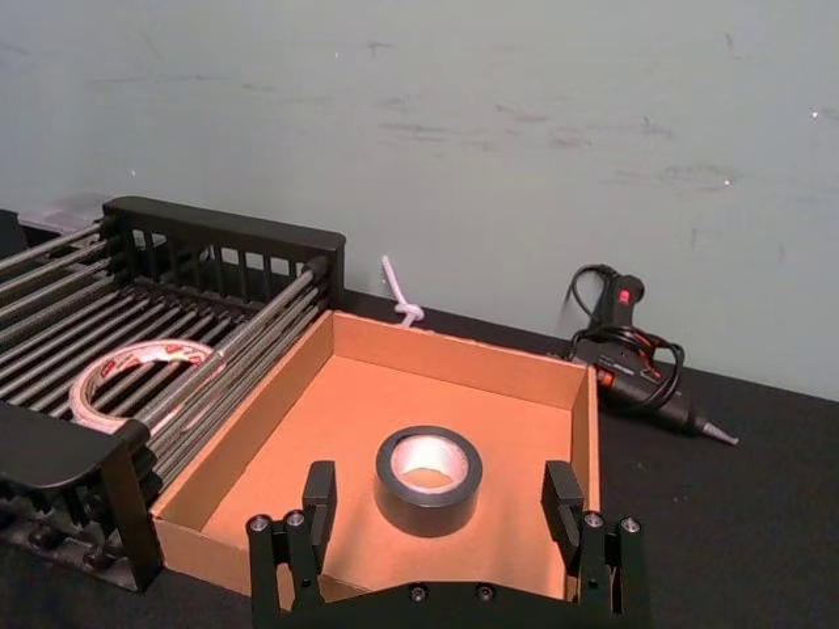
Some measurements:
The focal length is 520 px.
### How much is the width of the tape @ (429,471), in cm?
Roughly 5.4cm.

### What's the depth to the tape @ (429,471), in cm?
Roughly 31.3cm.

